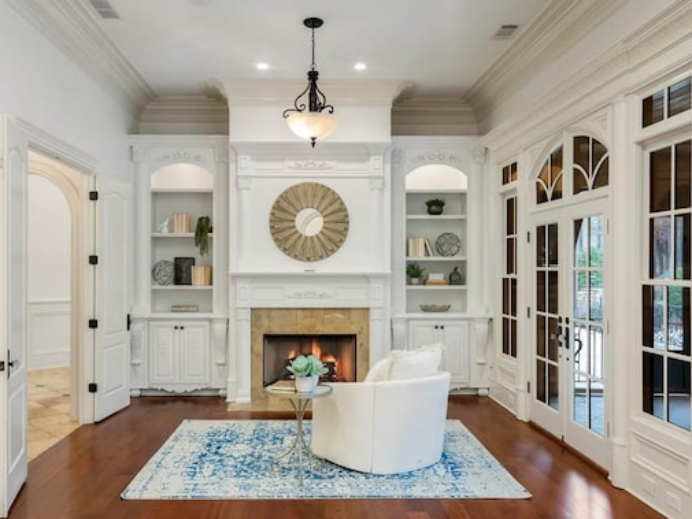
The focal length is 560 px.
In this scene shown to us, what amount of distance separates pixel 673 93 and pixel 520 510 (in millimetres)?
2690

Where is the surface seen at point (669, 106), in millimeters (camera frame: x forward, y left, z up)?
(3490, -1943, 924)

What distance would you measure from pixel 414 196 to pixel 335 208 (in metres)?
1.22

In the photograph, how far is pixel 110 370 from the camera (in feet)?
18.4

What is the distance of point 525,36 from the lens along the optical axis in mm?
5065

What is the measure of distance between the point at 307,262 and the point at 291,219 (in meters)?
0.51

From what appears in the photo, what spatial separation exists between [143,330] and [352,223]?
2700 mm

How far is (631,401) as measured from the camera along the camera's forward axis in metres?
3.82

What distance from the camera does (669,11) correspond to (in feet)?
10.7

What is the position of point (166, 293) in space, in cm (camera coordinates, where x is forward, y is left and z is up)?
(669, 219, -42)

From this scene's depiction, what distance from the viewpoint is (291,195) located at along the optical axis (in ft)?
20.6

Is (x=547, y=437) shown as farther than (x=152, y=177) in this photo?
No

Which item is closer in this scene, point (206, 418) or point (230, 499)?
point (230, 499)

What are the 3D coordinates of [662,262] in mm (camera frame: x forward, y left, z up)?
(3579, -1956, -18)

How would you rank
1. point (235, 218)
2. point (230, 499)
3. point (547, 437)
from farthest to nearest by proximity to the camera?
1. point (235, 218)
2. point (547, 437)
3. point (230, 499)

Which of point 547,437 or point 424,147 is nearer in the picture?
point 547,437

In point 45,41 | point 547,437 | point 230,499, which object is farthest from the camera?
point 547,437

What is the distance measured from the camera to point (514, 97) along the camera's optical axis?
6.02 meters

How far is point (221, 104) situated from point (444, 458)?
479 centimetres

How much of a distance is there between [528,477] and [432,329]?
2.64 meters

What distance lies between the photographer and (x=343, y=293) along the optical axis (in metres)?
6.28

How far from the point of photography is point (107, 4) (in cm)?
431

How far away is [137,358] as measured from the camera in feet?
20.6
